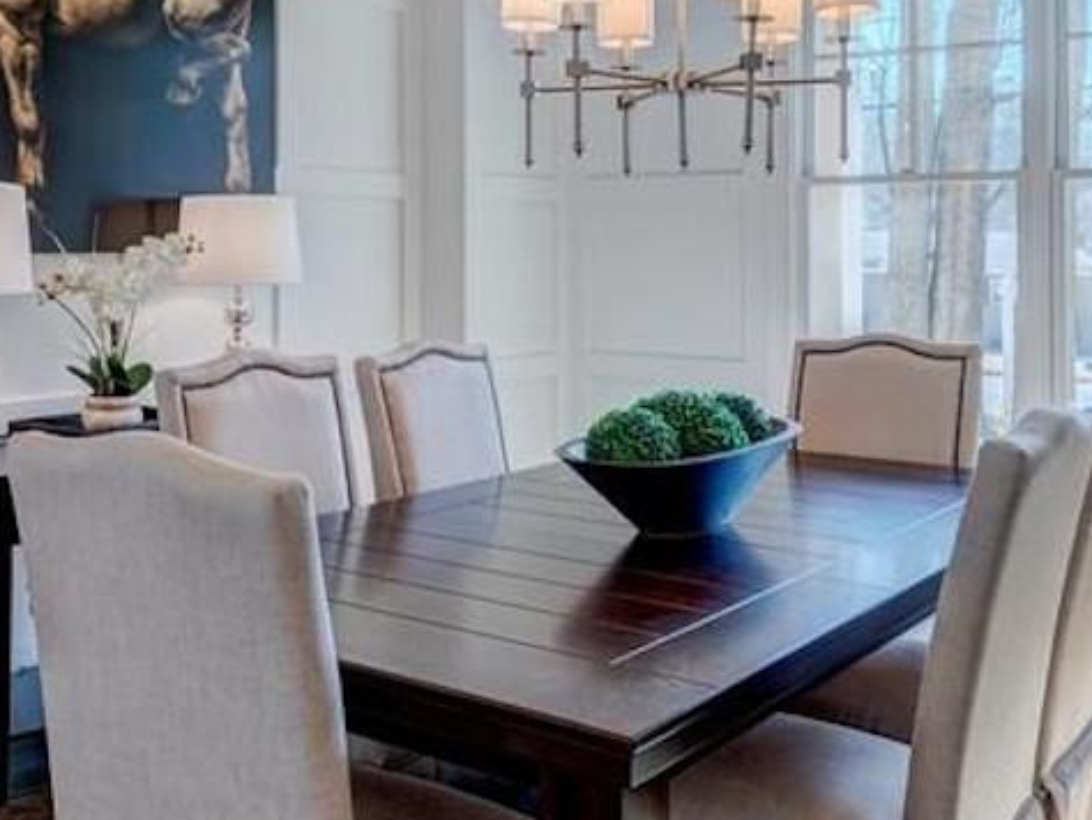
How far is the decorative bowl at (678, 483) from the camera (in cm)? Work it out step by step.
Edges: (562, 461), (794, 437)
True size: about 38.8 cm
Size in the image = sqrt((794 - 562)^2 + (461 - 437)^2) = 233 px
Focal length: about 1400 px
Depth = focal length * true size / size in the image = 1400 * 38.8 / 233 = 233.1 cm
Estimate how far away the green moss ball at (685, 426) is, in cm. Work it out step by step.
Edges: (634, 407), (741, 407)
True size: about 18.1 cm
Size in the image = 741 - 634 = 107 px
Depth = focal length * true size / size in the image = 1400 * 18.1 / 107 = 236.8 cm
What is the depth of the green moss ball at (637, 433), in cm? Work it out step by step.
Edges: (580, 447), (681, 443)
True size: about 16.8 cm
Size in the image = sqrt((681 - 580)^2 + (447 - 443)^2) = 101 px
Depth = focal length * true size / size in the image = 1400 * 16.8 / 101 = 232.9 cm
